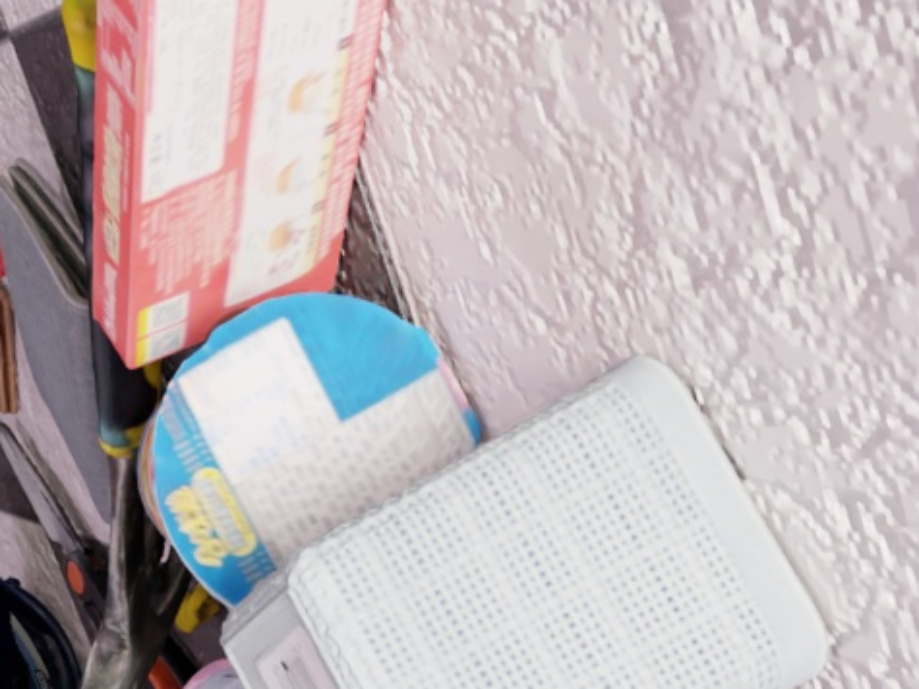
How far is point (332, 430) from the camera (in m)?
0.513
